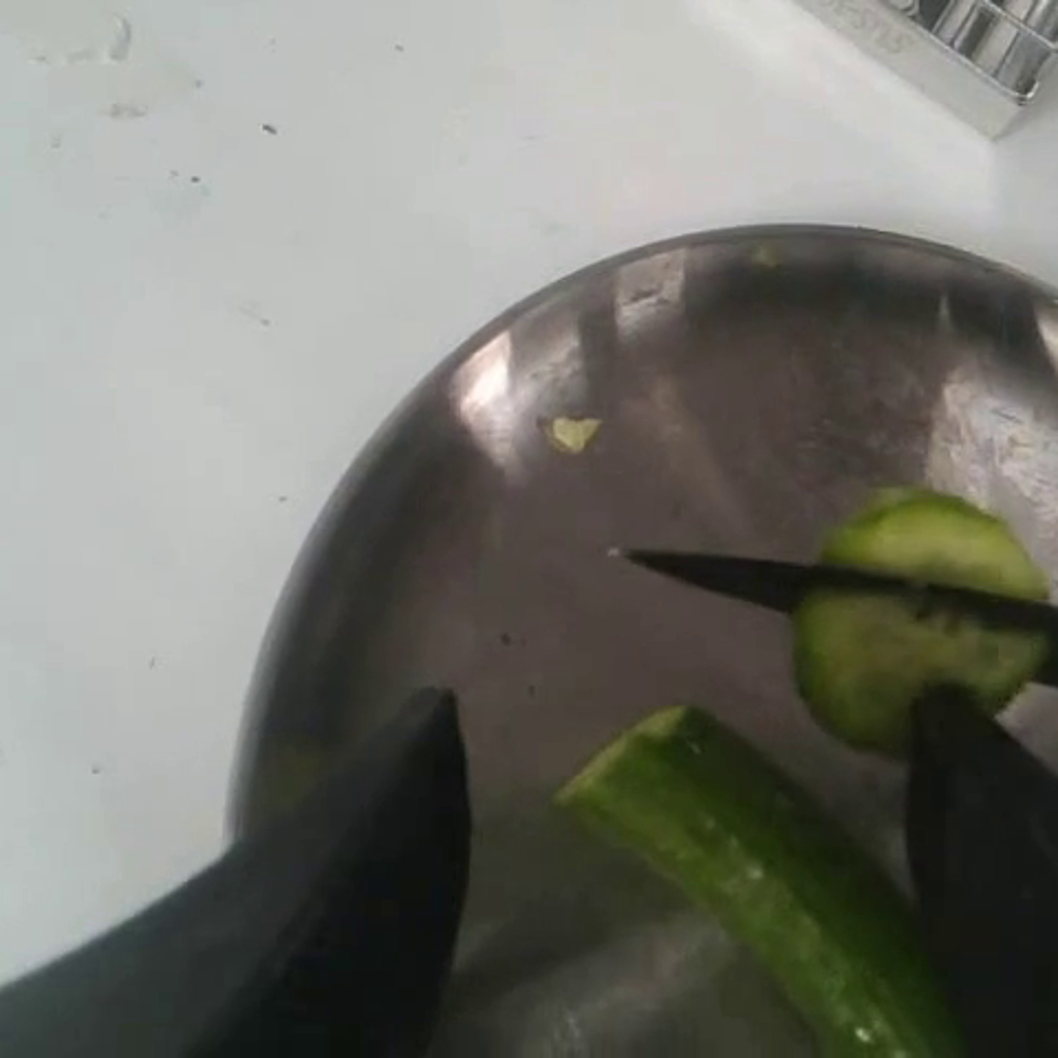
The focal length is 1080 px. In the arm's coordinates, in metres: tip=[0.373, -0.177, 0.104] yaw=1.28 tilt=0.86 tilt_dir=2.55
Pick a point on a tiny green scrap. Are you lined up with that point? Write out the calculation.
Tiny green scrap: pixel (574, 433)
Spot straight below the gripper: (539, 856)
Offset right in the image ~ 0.002 m
Offset up in the image ~ 0.083 m
Image right, in the arm's axes = (cos(yaw), sin(yaw)) = (cos(1.28), sin(1.28)) = (0.287, 0.958)
Image up, in the arm's axes = (-sin(yaw), cos(yaw)) = (-0.958, 0.287)
Move = offset right * image right + offset up * image up = 0.002 * (0.287, 0.958) + 0.083 * (-0.958, 0.287) = (-0.079, 0.026) m
New position = tip + move = (0.373, -0.177) + (-0.079, 0.026) = (0.294, -0.151) m
Distance to move = sqrt((-0.079)**2 + 0.026**2) = 0.083 m
Lined up (within 0.02 m)? 0.083 >= 0.02, so no
